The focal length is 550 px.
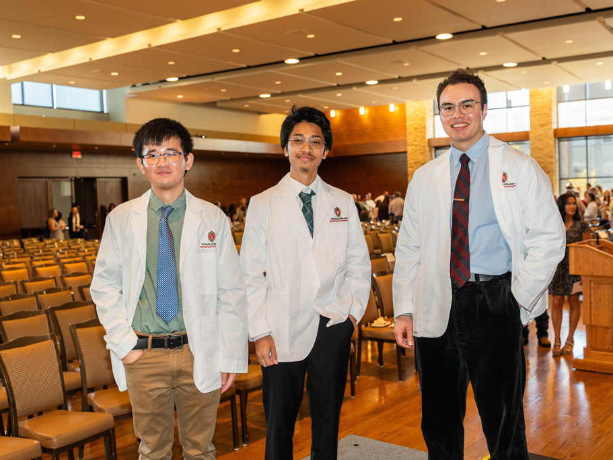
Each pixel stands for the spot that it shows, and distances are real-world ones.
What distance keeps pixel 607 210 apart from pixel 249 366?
14.3 metres

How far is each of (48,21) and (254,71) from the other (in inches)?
193

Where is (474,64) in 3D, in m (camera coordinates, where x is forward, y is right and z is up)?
(12.85, 3.91, 3.84)

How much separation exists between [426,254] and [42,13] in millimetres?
9020

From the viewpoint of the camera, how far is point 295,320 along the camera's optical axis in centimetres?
236

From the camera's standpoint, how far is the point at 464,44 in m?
10.8

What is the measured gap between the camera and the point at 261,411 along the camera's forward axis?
4.49 m

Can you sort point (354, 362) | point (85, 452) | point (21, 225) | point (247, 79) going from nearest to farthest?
point (85, 452) → point (354, 362) → point (247, 79) → point (21, 225)

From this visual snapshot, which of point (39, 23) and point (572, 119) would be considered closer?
point (39, 23)

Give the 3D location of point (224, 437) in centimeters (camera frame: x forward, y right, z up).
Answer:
(399, -59, -149)

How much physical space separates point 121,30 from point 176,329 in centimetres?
931

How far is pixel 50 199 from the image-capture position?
59.5ft

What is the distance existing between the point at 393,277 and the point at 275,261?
0.53 meters

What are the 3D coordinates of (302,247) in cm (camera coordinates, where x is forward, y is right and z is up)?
(242, -2, -8)

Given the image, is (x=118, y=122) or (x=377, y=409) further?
(x=118, y=122)

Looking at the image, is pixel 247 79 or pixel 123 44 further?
pixel 247 79

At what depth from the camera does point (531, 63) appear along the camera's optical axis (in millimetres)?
13090

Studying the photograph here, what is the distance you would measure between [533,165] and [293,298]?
44.4 inches

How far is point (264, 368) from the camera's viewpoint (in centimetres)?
243

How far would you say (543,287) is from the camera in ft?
6.83

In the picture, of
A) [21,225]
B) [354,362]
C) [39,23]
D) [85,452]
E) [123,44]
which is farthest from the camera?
[21,225]

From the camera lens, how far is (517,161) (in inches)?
86.6

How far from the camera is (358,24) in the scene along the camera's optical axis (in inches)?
383
